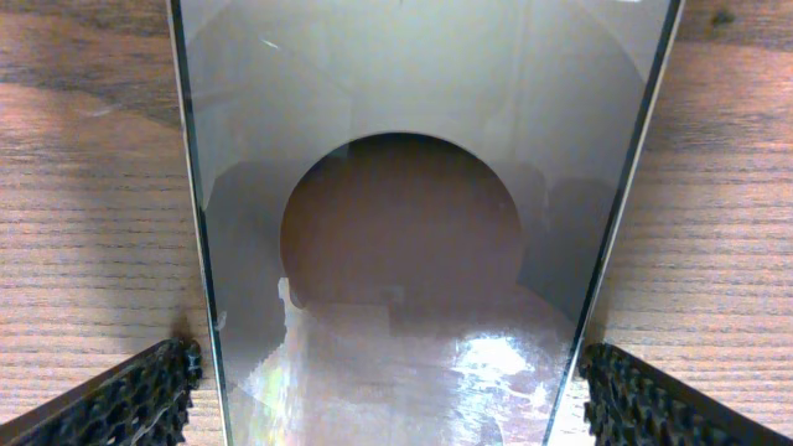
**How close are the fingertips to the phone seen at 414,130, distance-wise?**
~5.5 cm

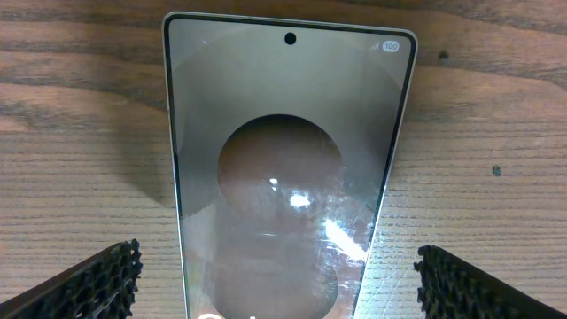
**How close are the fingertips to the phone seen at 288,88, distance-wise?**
~5.8 cm

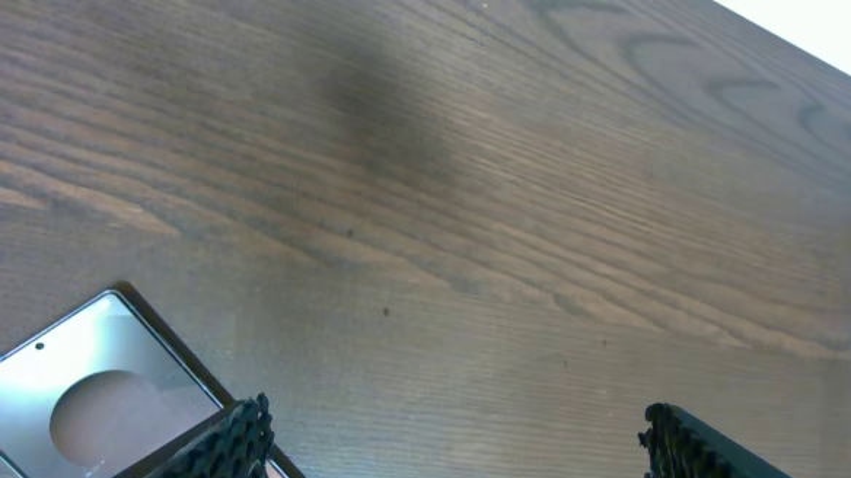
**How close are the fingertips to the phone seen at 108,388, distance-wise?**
~22.0 cm

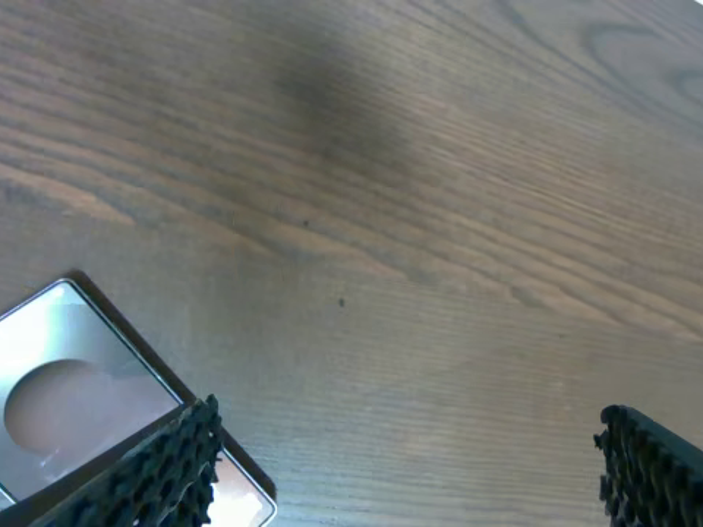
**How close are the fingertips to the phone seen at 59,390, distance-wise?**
~21.9 cm

